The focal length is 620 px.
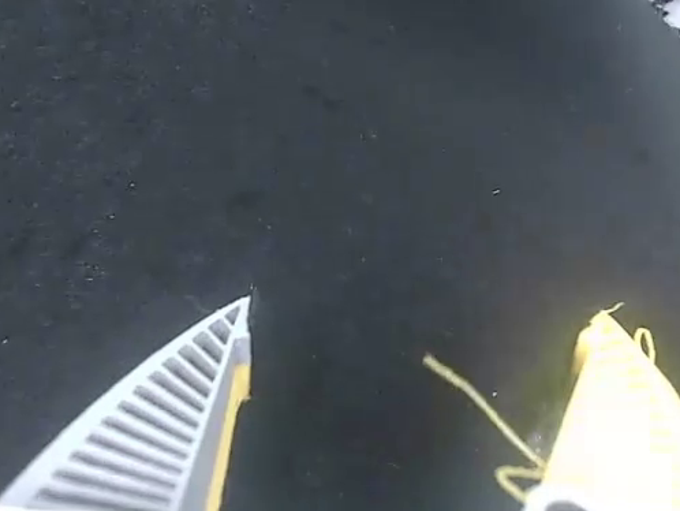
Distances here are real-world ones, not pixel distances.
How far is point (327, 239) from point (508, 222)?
0.10 m

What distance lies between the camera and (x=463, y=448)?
0.796 feet

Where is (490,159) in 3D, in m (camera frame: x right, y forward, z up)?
(0.073, 0.295, 0.046)

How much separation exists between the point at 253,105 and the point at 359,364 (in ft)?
0.36

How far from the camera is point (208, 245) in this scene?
22.2cm

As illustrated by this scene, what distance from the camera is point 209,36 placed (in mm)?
248

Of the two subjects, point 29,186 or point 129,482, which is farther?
point 29,186

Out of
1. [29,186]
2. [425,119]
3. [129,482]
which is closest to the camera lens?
[129,482]

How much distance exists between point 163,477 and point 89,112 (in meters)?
0.16

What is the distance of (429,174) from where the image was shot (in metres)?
0.28

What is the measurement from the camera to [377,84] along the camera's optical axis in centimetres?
27.9

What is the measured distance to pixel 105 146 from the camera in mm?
216

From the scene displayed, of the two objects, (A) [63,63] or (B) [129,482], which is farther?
(A) [63,63]

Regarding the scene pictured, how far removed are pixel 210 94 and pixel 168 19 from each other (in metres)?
0.04

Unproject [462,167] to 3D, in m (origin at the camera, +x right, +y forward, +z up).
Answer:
(0.057, 0.286, 0.041)

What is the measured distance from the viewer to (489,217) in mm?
284

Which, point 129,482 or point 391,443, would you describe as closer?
point 129,482

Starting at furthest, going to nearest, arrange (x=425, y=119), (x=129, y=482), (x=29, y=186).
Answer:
(x=425, y=119), (x=29, y=186), (x=129, y=482)

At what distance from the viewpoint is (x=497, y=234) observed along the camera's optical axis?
0.28 meters

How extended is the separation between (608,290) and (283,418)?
179 millimetres

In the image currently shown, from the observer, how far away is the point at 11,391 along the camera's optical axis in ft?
0.60

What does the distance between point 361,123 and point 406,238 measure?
54mm

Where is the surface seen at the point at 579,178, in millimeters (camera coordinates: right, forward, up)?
(124, 319, 40)
